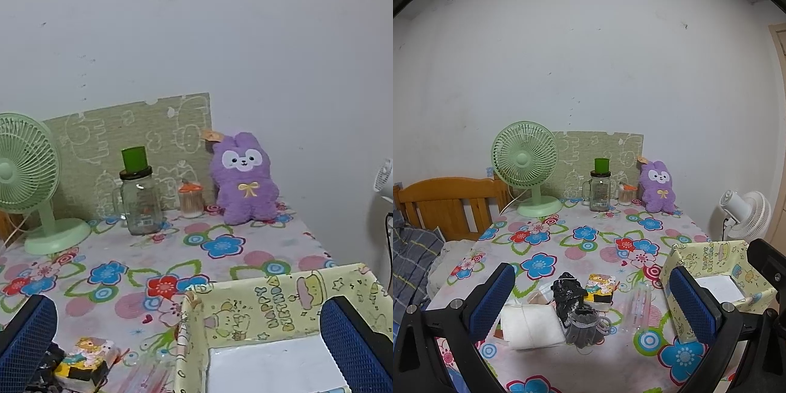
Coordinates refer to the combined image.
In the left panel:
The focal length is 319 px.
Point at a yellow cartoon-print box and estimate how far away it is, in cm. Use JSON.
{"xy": [288, 355], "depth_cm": 30.8}
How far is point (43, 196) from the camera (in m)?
0.607
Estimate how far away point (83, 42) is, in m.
0.678
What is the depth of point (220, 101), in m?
0.738
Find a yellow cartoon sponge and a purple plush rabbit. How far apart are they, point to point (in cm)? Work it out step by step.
Yellow cartoon sponge: at (84, 363), depth ~ 31.9 cm
Purple plush rabbit: at (245, 180), depth ~ 67.2 cm
Difference in the image plane ~ 33.7 cm
Depth difference = 67.2 - 31.9 = 35.3 cm
Total distance = sqrt(difference in the image plane**2 + depth difference**2) = sqrt(33.7**2 + 35.3**2) = 48.8 cm
